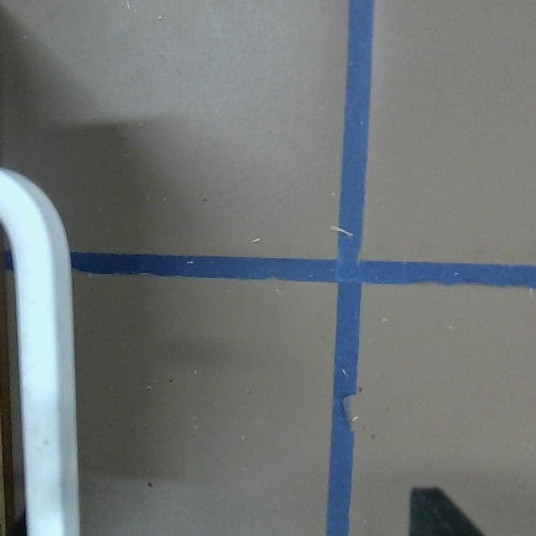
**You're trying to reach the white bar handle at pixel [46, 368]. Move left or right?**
left

